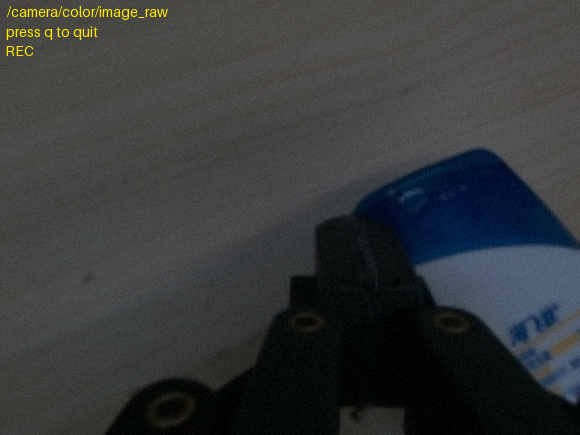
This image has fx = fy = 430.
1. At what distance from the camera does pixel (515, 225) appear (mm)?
95 millimeters.
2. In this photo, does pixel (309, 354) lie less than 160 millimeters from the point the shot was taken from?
Yes.
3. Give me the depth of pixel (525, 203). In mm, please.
99 millimeters.
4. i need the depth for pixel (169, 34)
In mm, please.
155 millimeters.
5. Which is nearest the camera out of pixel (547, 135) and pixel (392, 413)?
Pixel (392, 413).
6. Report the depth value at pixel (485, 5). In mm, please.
169 millimeters.
